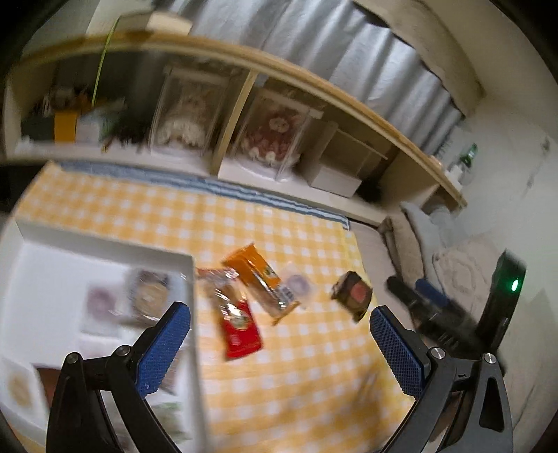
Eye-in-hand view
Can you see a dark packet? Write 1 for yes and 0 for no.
1
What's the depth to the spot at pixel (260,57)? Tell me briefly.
The camera is 266 mm from the spot at pixel (260,57).
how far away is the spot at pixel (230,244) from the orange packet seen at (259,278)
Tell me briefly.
Roughly 84 mm in a straight line.
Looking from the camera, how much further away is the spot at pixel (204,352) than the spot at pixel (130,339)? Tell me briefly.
About 45 mm further away.
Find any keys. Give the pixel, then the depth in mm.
I can't see the keys here.
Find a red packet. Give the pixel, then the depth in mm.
(241,324), 285 mm
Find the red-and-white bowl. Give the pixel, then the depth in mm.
I don't see any red-and-white bowl in this image.
